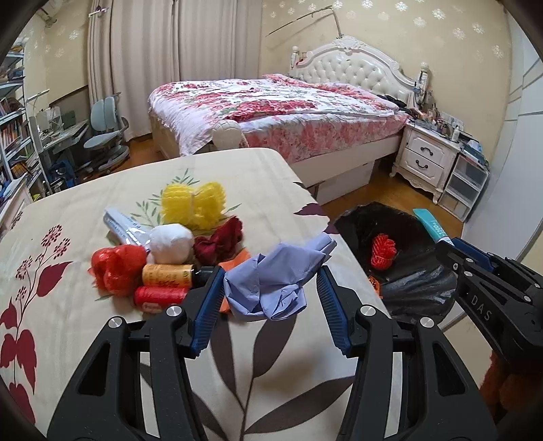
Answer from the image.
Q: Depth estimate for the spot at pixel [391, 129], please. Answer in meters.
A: About 1.28 m.
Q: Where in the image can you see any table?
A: [272, 176]
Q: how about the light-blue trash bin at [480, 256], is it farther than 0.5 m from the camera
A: Not visible.
